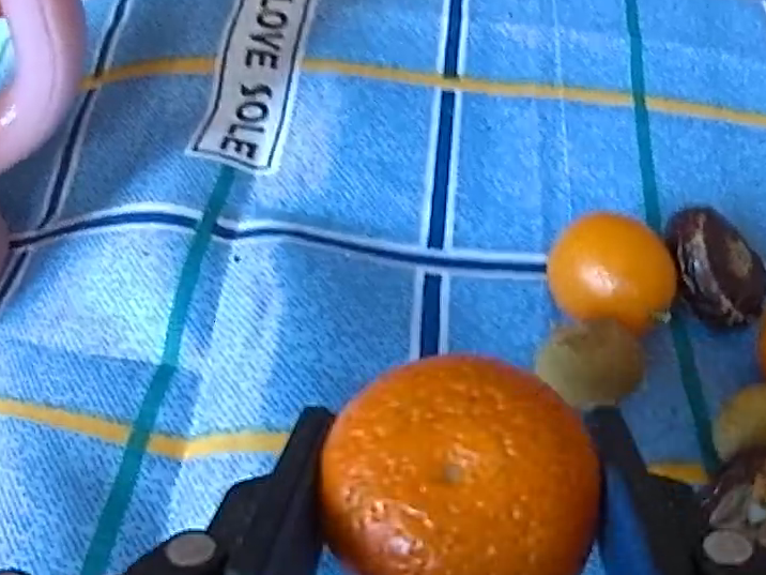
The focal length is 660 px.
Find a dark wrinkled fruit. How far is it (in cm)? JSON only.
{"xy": [724, 282], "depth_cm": 18.7}
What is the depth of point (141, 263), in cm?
19.0
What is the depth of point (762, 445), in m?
0.136
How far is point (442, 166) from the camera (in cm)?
23.5
